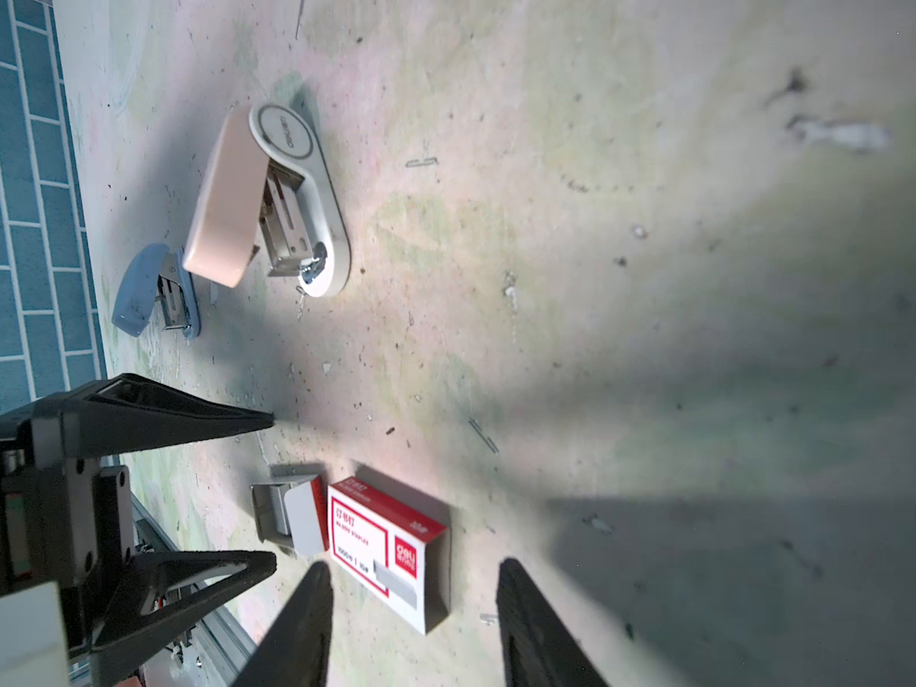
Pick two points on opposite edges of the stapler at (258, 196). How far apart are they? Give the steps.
Real span ~ 4.6 cm
Endpoints: (203, 182), (341, 219)
Apparent span = sqrt((341 - 203)**2 + (219 - 182)**2) = 143 px
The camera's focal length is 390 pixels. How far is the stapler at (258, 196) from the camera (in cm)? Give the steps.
Depth = focal length * real span / apparent span = 390 * 4.6 / 143 = 12.5 cm
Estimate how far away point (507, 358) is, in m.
0.104
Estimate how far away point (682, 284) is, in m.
0.075
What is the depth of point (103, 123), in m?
0.418
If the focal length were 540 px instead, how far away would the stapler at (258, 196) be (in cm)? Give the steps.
Depth = focal length * real span / apparent span = 540 * 4.6 / 143 = 17.4 cm
